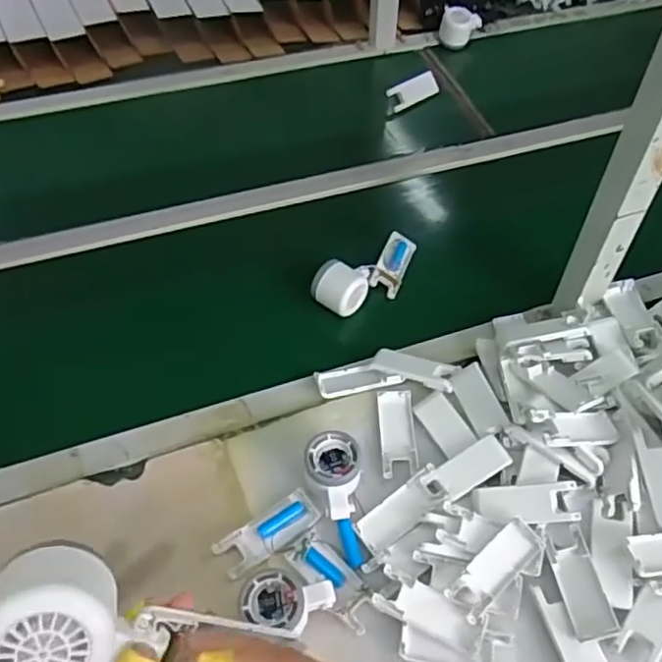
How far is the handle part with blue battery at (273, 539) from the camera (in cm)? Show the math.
Edges: (228, 575), (321, 513)
Physical size ≈ 11.3 cm
Apparent size = √((321 − 228)² + (575 − 513)²) = 112 px
Focal length ≈ 650 px
Depth = focal length × physical size / apparent size = 650 × 11.3 / 112 = 65.6 cm
